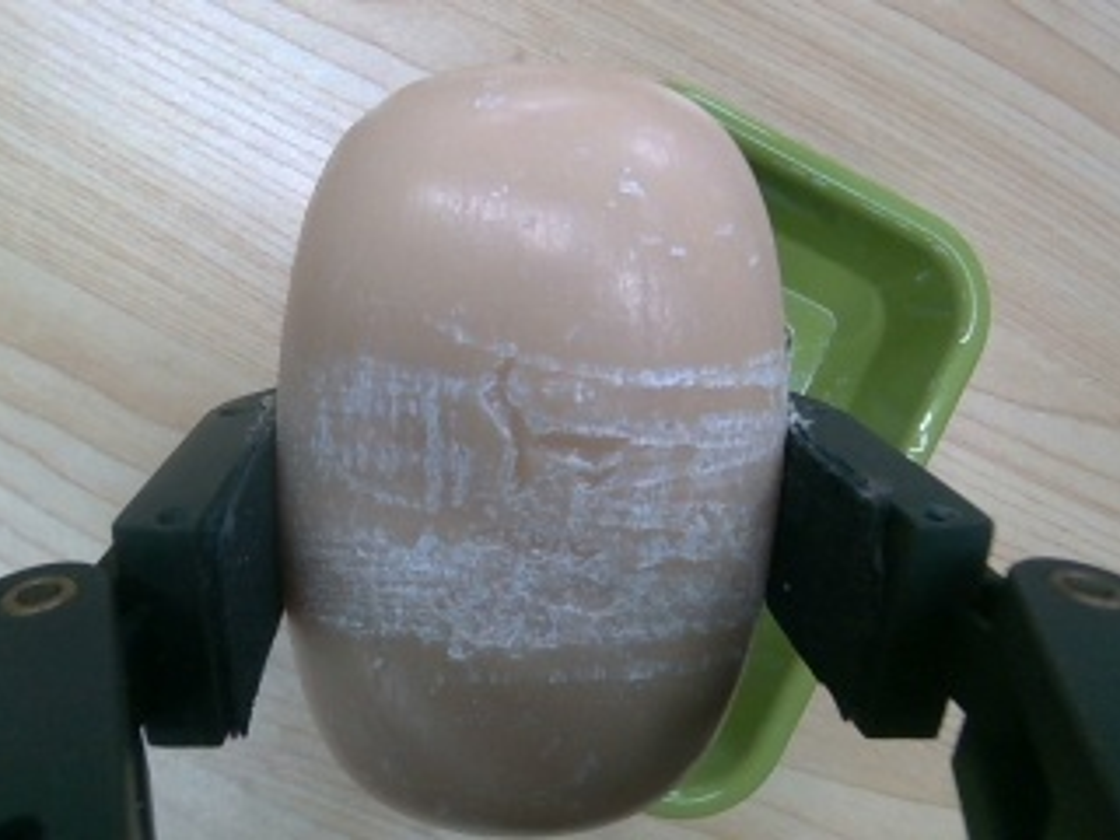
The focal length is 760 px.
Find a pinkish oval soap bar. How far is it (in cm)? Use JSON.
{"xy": [530, 456], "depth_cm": 7.1}
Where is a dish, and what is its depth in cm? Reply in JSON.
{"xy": [880, 299], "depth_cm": 16.4}
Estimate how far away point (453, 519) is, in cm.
7.3
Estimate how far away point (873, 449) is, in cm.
8.1
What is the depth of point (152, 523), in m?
0.07
